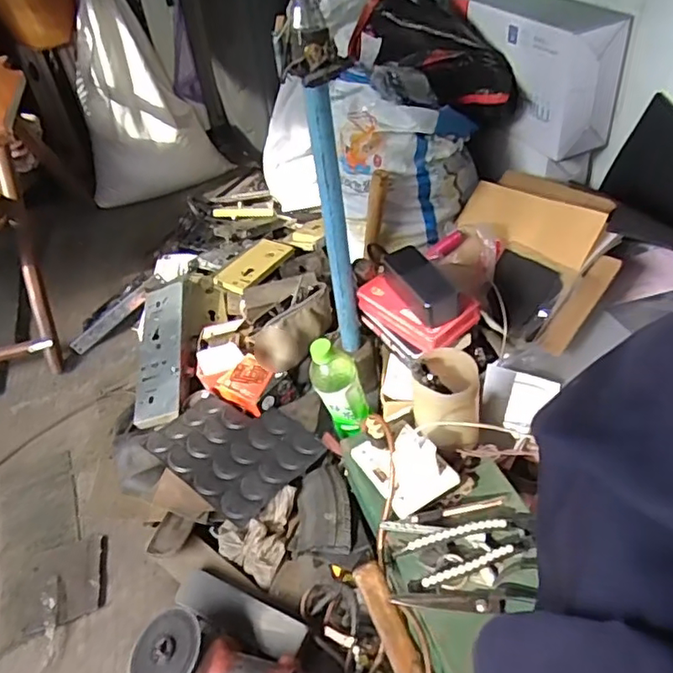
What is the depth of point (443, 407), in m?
0.70
